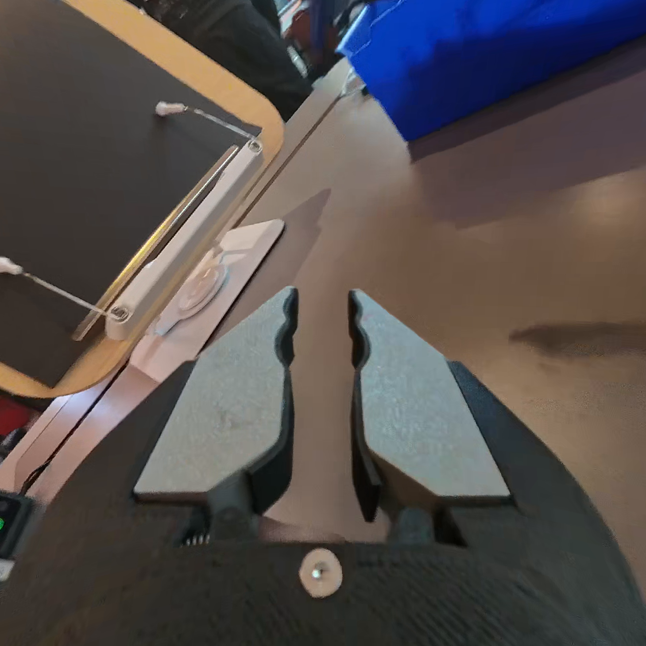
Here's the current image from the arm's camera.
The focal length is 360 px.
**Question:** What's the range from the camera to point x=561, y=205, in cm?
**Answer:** Around 19.8 cm

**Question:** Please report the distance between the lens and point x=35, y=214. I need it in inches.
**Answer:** Around 10.6 in

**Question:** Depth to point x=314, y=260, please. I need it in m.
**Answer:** Around 0.328 m

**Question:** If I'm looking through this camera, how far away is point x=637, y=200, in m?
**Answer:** Around 0.172 m

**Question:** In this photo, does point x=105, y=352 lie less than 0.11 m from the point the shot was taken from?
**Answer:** No

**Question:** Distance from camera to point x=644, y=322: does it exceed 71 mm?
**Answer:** Yes

